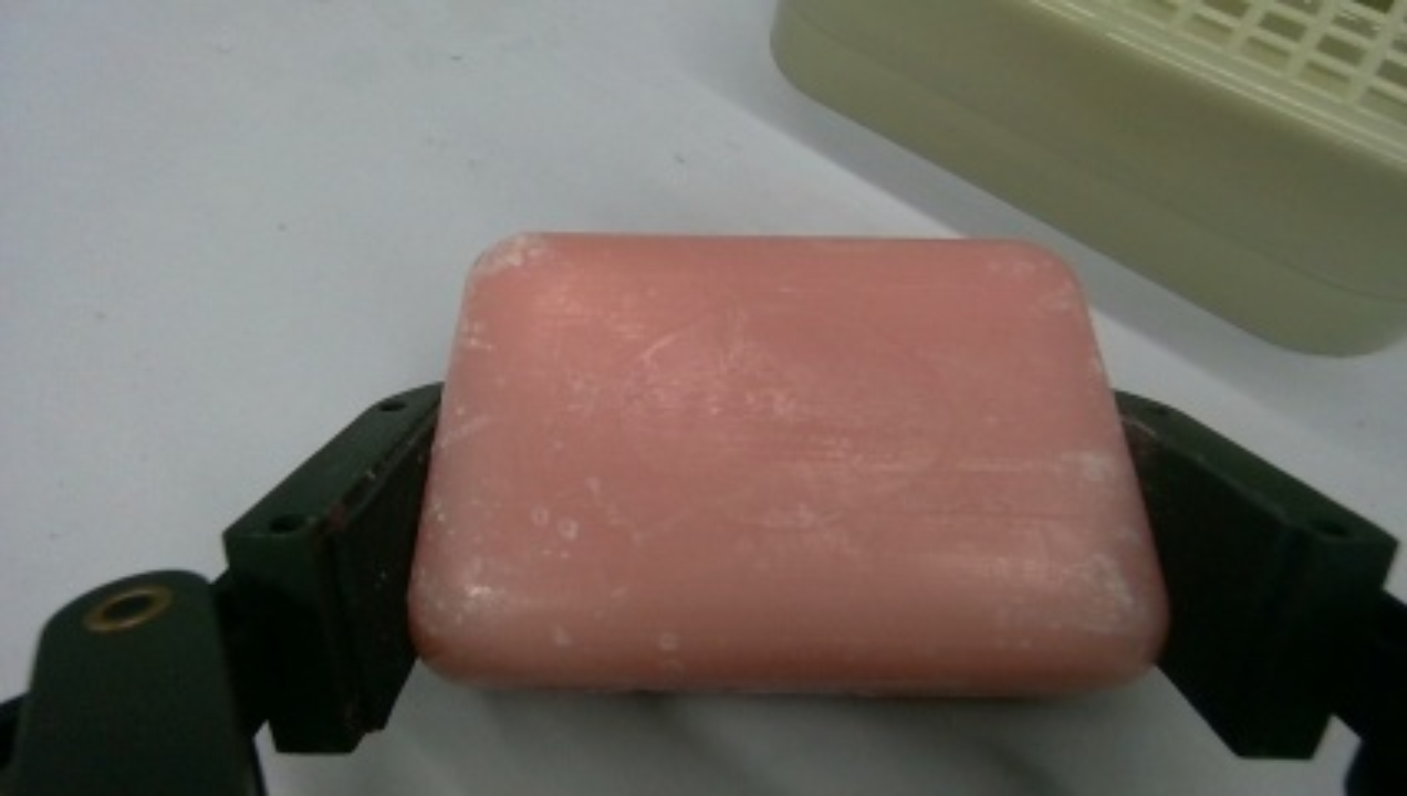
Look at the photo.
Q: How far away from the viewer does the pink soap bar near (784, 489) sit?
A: 6.9 cm
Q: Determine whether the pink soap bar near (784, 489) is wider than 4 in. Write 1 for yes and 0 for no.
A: 0
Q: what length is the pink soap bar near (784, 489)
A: 7.0 cm
